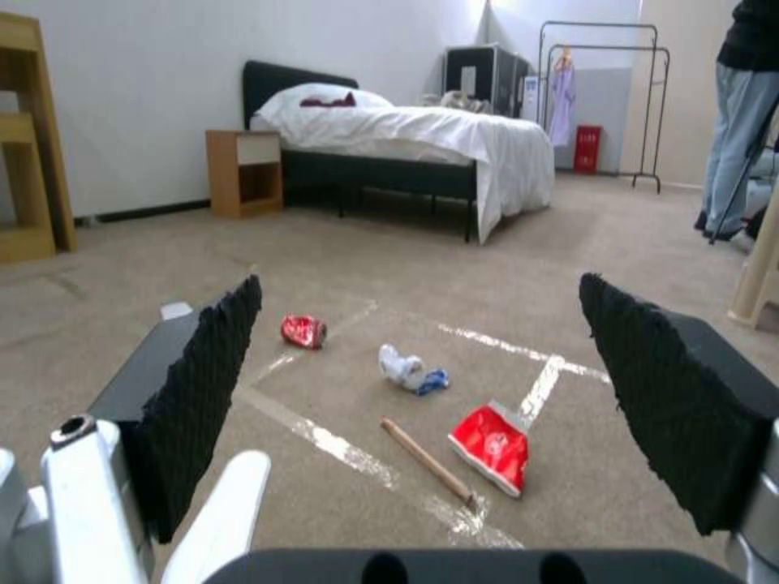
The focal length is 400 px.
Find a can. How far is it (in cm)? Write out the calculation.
Pixel: (303, 332)
Edges: (281, 326), (325, 337)
Apparent size = √((325 - 281)² + (337 - 326)²) = 45 px
Actual size ≈ 14.1 cm
Distance = focal length × actual size / apparent size = 400 × 14.1 / 45 = 125.3 cm
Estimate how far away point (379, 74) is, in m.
4.482
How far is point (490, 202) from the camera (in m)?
2.215
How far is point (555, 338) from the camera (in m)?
1.263
